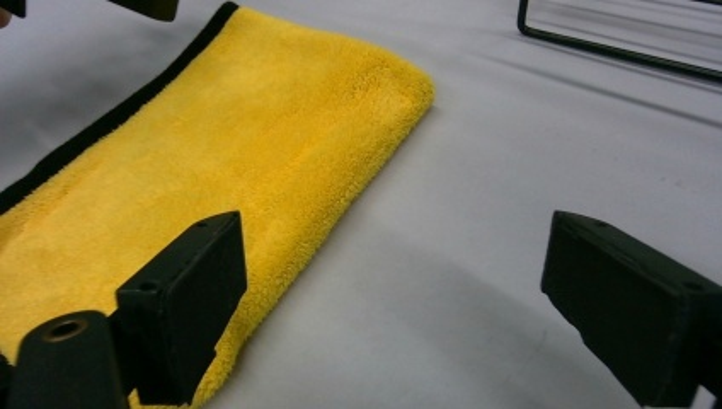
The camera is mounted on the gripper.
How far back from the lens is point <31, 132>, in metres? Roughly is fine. 0.24 metres from the camera.
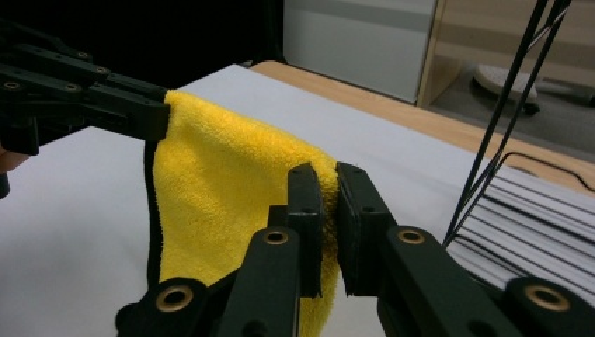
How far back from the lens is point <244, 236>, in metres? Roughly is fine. 0.14 metres from the camera.
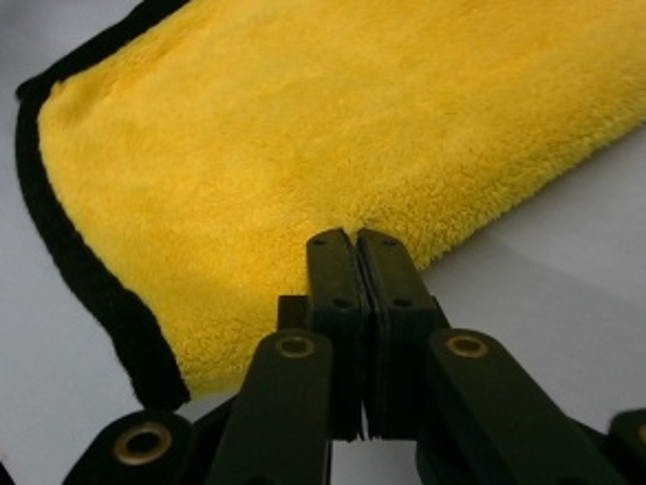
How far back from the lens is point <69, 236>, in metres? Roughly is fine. 0.17 metres from the camera.
